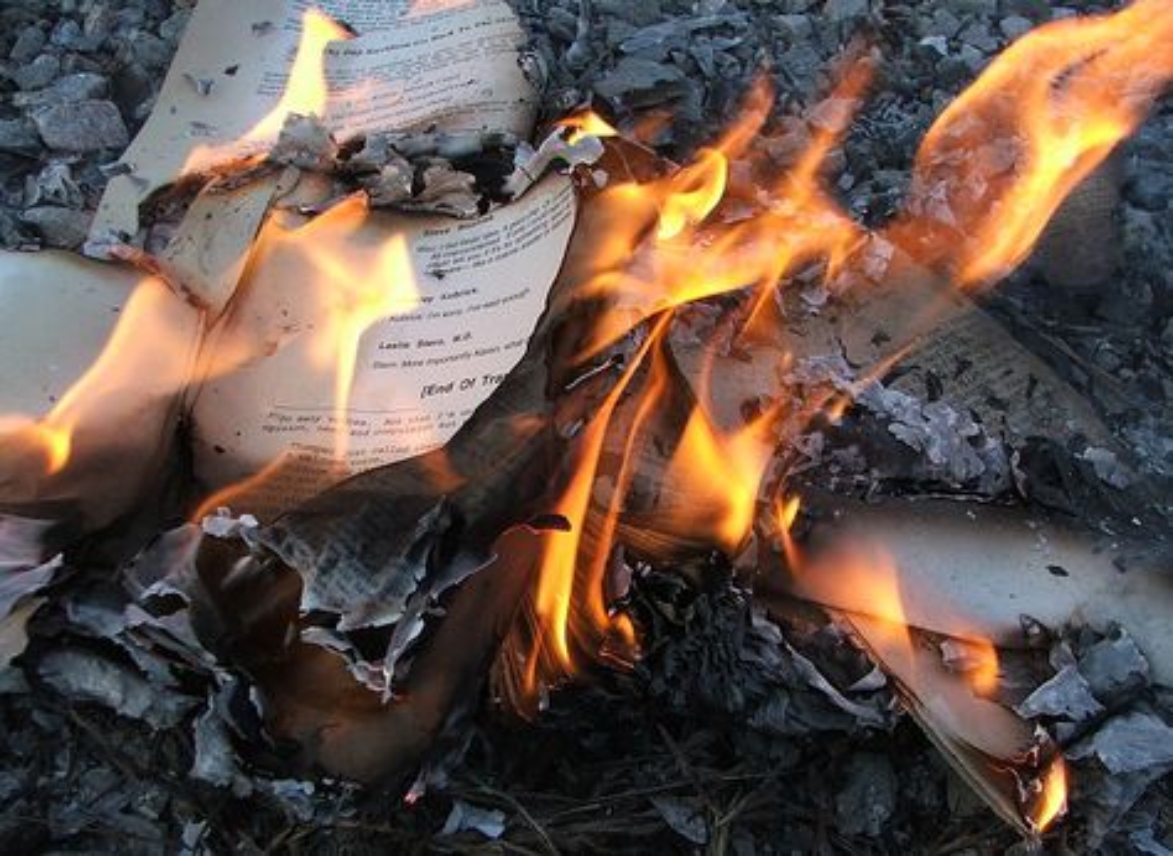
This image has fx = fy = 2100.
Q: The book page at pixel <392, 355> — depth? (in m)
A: 0.724 metres.
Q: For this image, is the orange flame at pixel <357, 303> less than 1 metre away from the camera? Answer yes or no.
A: Yes.
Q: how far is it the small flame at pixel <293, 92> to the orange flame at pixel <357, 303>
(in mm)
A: 153 millimetres.
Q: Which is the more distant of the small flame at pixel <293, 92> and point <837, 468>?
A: The small flame at pixel <293, 92>.
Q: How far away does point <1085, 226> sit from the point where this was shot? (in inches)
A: 32.7 inches.
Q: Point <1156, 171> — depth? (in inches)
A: 34.3 inches.
